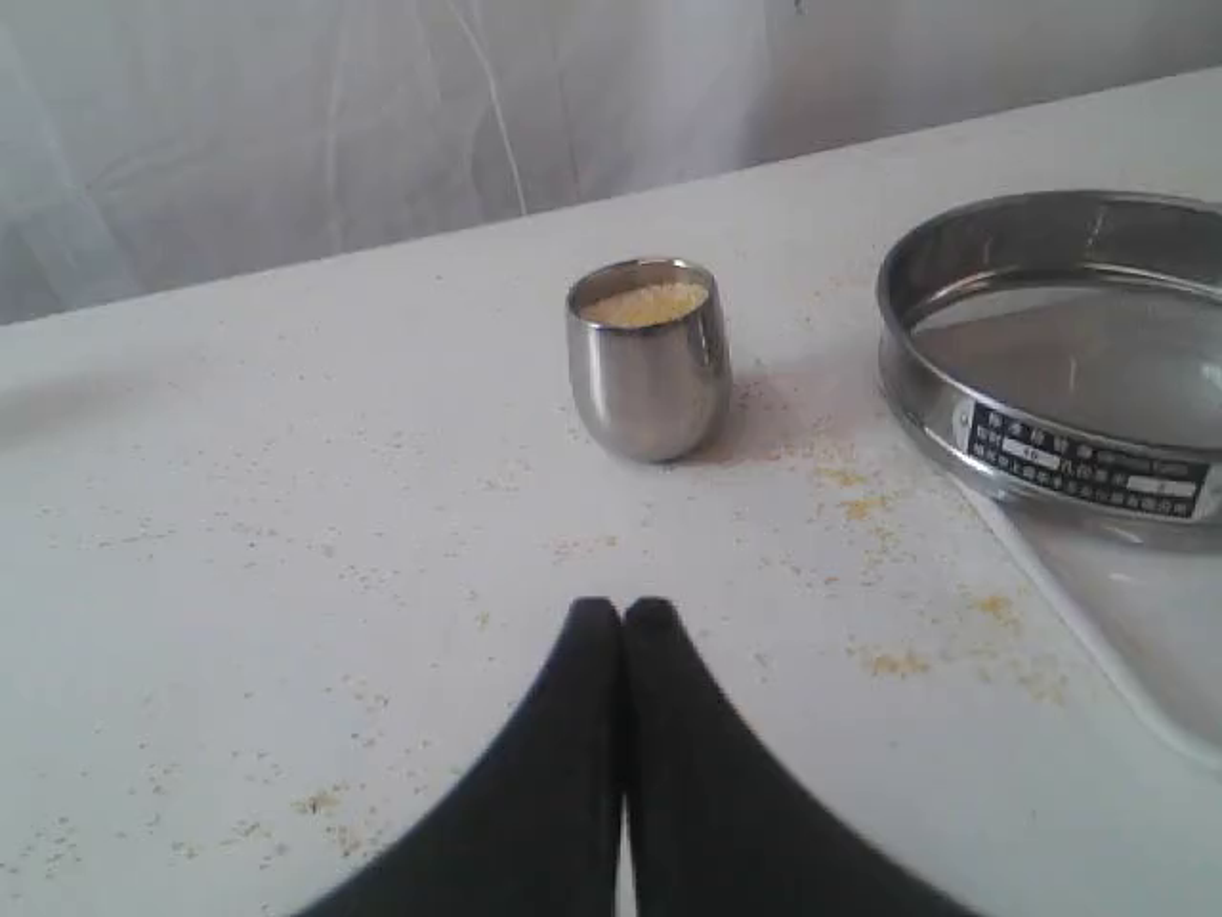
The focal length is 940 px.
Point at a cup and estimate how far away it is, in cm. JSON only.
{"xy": [650, 371], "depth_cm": 38.6}
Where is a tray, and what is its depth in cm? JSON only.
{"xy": [1148, 640], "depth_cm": 31.2}
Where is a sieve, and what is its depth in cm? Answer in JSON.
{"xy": [923, 371], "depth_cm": 36.4}
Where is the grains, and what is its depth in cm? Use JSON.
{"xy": [646, 302], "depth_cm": 41.8}
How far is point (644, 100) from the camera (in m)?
0.74
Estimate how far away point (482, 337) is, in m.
0.55
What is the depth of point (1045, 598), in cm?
33.1
